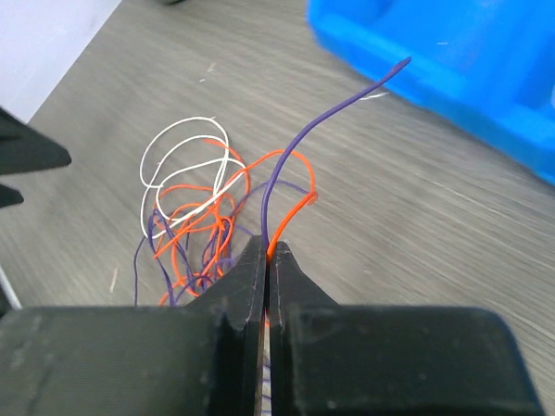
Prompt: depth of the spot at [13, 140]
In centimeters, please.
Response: About 24.0 centimeters.

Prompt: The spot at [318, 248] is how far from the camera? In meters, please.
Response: About 0.278 meters.

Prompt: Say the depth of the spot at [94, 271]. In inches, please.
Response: About 14.3 inches.

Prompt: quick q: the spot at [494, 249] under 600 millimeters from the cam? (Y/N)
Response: Y.

